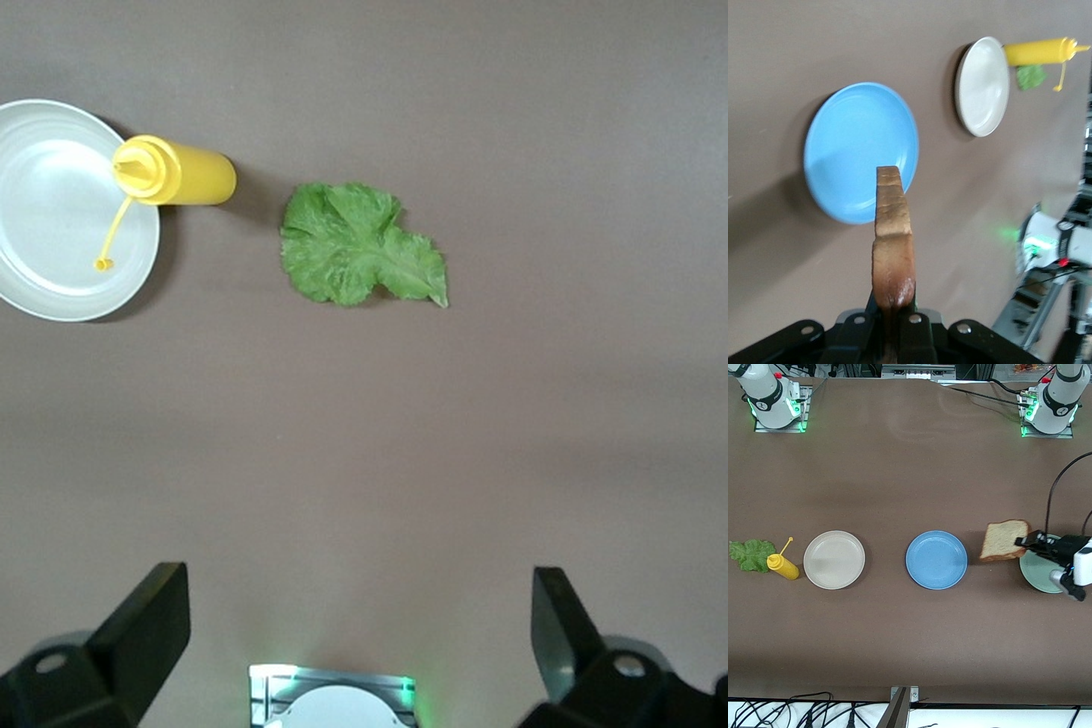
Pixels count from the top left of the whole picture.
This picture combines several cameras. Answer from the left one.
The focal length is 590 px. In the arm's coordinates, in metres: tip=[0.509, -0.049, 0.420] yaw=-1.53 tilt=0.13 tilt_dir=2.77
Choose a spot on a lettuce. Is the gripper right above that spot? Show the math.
Lettuce: pixel (360, 248)
Going straight down, the gripper lands at: (411, 325)
Gap right in the image ≈ -0.047 m
Gap up in the image ≈ 0.076 m
Image right, in the arm's axes = (cos(yaw), sin(yaw)) = (cos(-1.53), sin(-1.53)) = (0.041, -0.999)
Image up, in the arm's axes = (-sin(yaw), cos(yaw)) = (0.999, 0.041)
Move = gap right × image right + gap up × image up = -0.047 × (0.041, -0.999) + 0.076 × (0.999, 0.041) = (0.074, 0.050) m
Target = tip + move = (0.509, -0.049) + (0.074, 0.050) = (0.583, 0.001) m
Distance to move = √(0.074² + 0.050²) = 0.089 m
Lined up (within 0.02 m)? 0.089 ≥ 0.02, so no
